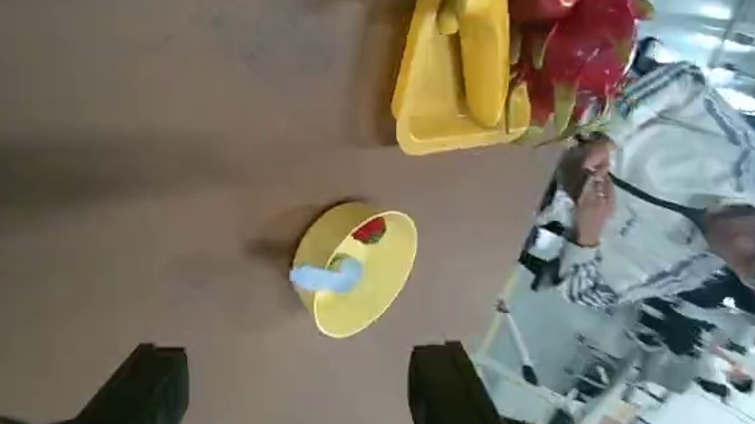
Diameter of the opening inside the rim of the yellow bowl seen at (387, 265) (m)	0.109 meters
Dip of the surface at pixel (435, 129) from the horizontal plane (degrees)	71 deg
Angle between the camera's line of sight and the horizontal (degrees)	35 deg
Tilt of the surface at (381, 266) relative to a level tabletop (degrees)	53 deg
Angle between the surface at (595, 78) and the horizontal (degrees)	36 deg
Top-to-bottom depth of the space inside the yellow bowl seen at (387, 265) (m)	0.043 meters
